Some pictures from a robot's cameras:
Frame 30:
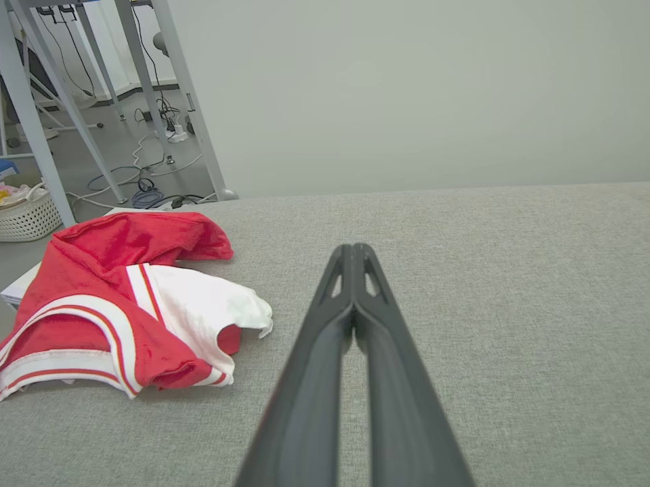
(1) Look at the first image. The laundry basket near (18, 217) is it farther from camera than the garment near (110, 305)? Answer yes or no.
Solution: yes
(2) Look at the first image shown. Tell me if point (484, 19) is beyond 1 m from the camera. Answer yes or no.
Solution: no
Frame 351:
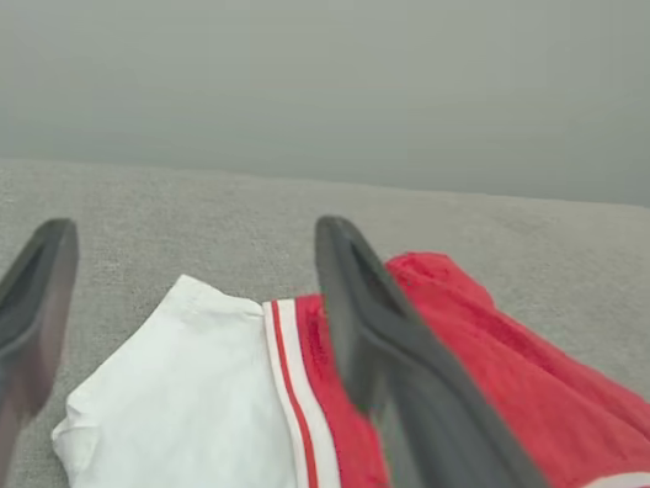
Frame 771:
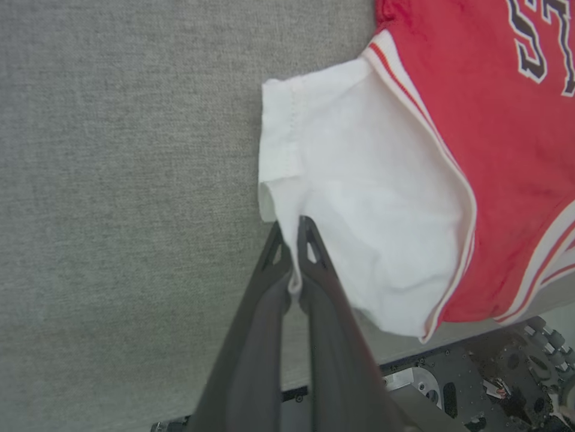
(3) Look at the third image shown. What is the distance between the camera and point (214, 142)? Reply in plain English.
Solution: The depth is 0.123 m.
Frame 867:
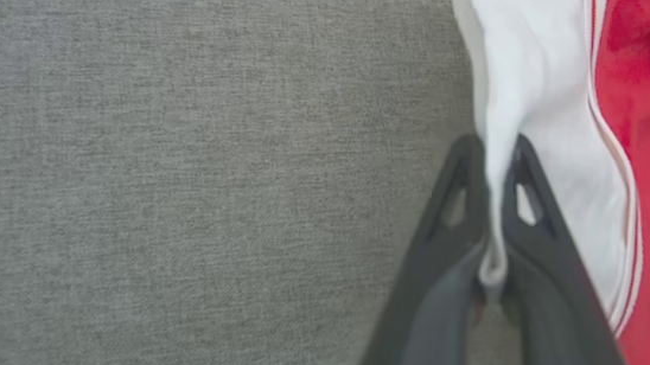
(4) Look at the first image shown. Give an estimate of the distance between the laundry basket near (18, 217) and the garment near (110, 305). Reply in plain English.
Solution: My estimate is 1.144 m.
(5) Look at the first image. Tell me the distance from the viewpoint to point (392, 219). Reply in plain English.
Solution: Roughly 0.386 m.
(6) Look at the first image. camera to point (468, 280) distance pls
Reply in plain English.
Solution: It's about 0.294 m away.
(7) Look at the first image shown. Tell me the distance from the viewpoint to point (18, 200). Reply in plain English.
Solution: It's roughly 1.050 m from the lens.
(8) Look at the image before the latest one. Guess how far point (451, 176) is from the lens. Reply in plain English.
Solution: I'd estimate 0.150 m.
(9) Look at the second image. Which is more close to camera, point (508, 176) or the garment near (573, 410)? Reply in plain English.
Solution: The garment near (573, 410) is nearer the lens.
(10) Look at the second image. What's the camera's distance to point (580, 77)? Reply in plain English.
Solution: 0.781 m or so.
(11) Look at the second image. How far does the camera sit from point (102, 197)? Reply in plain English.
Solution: Close to 0.375 m.
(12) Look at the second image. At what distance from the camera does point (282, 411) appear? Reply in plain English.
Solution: Close to 0.281 m.
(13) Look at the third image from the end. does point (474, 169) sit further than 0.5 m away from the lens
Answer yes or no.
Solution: yes
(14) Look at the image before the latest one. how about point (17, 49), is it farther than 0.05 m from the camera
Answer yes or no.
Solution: yes
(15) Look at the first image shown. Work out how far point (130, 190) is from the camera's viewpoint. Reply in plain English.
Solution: Roughly 1.372 m.
